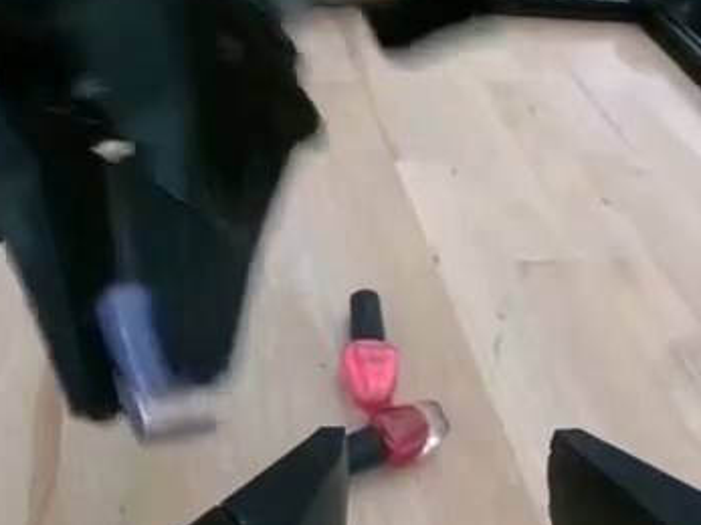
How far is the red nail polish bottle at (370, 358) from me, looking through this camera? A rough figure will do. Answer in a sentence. The depth is 11 inches.
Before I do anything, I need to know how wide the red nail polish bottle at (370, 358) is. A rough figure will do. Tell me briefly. Approximately 1 inch.
